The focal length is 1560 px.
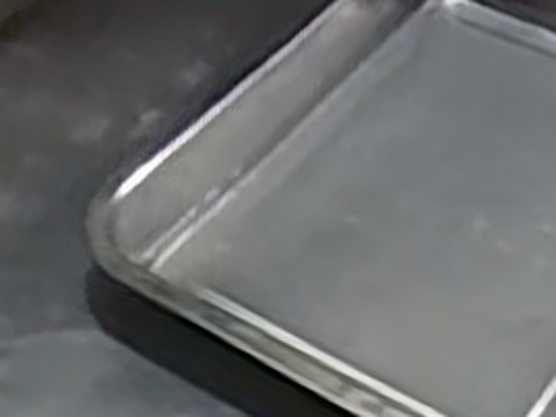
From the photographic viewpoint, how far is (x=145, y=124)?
2.677 feet

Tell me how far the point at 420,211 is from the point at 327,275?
6.9cm

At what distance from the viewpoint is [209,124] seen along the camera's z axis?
76.7cm

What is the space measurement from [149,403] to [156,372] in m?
0.019

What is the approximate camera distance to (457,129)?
2.691 feet

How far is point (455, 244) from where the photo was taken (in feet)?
2.470

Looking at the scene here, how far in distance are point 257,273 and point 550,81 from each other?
0.230 meters

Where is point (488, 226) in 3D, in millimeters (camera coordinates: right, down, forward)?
(103, 8, 764)

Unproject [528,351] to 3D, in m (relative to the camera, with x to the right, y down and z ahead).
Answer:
(0.112, 0.064, 0.706)

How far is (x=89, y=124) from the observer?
0.809m

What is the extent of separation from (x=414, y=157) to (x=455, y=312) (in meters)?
0.106

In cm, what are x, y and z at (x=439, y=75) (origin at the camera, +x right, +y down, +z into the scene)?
(8.7, -7.2, 84.7)

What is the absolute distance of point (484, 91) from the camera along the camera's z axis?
84.4cm

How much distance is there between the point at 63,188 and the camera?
2.546 ft

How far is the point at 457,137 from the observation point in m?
0.814

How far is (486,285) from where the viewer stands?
736 mm
